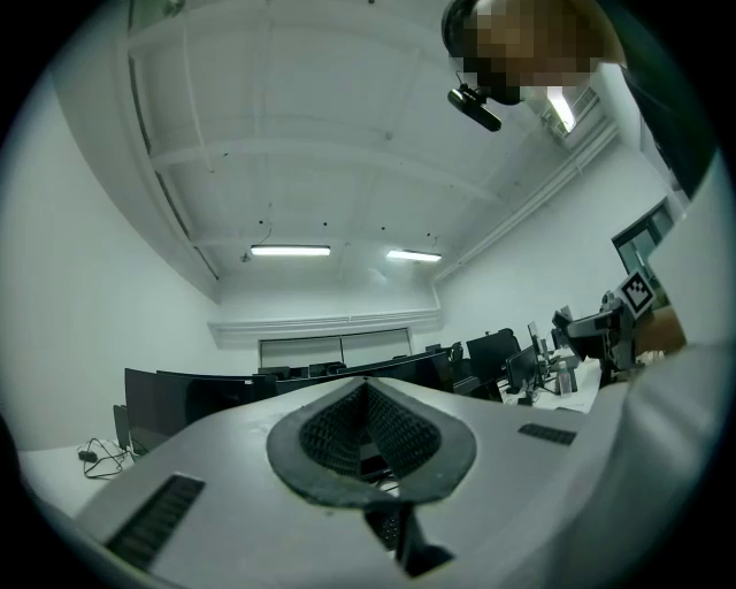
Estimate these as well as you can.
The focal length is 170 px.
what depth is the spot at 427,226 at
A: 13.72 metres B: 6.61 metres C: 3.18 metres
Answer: C
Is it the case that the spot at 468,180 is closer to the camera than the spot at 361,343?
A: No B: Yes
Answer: B
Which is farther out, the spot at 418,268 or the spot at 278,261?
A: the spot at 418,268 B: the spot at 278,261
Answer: A
